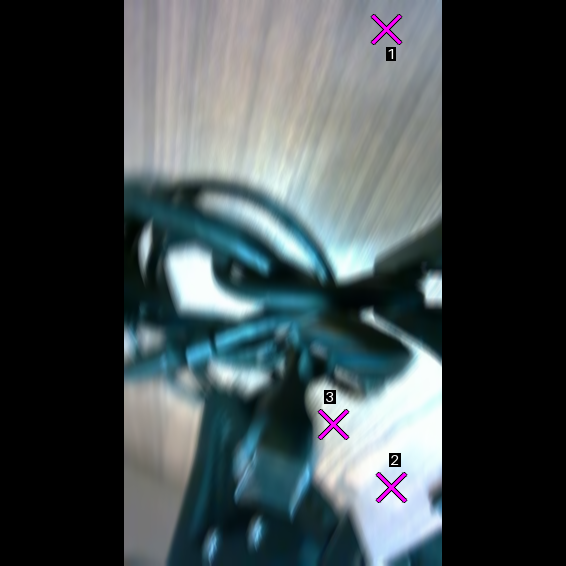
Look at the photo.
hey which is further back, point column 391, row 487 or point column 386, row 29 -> point column 391, row 487
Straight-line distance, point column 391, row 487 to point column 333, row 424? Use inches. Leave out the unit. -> 6.2
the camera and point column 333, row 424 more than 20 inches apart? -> No.
